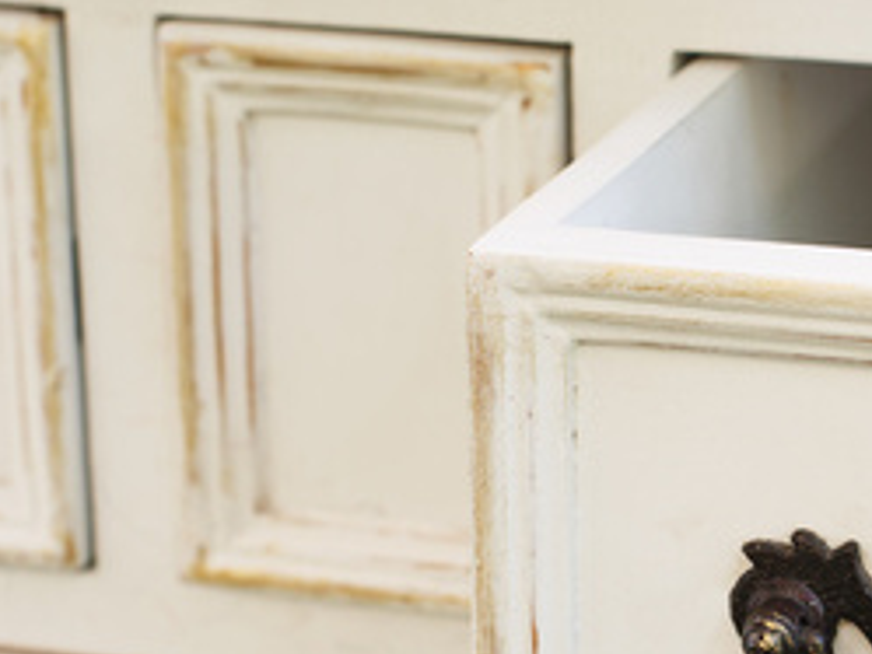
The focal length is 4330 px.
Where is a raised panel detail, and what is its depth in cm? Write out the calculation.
Position in the image: (337, 288)
Edge pixels: (316, 589), (358, 36)
Size in the image = sqrt((358 - 316)**2 + (589 - 36)**2) = 555 px
Physical size ~ 11.9 cm
Depth = focal length * physical size / size in the image = 4330 * 11.9 / 555 = 92.8 cm
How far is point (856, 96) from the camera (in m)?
0.963
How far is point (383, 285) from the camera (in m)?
0.925
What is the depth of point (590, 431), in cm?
80.2
